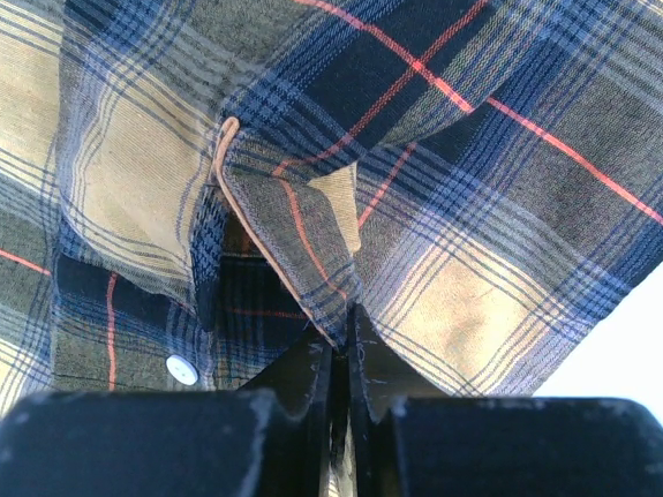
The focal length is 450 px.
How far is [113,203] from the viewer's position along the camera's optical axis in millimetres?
132

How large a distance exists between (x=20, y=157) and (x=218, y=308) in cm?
9.2

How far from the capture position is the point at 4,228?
0.17 metres

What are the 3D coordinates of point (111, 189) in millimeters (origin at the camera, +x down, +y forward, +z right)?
(-17, 130, -63)

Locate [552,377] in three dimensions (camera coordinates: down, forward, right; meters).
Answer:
(0.050, 0.169, 0.086)

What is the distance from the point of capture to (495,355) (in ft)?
0.54

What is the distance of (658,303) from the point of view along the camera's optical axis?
0.507 ft

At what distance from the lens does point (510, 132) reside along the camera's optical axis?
0.14m

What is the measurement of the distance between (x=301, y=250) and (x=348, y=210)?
30mm

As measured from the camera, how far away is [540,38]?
122 millimetres

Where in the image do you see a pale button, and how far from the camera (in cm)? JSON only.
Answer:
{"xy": [182, 369], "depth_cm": 14.7}

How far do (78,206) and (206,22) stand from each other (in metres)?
0.07

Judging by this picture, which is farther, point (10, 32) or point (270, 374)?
point (10, 32)

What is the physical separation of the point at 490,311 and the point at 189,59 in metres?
0.13

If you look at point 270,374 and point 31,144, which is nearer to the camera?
point 270,374

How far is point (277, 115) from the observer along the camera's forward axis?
0.12 metres

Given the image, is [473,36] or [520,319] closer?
[473,36]

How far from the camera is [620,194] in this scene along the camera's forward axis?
135 millimetres
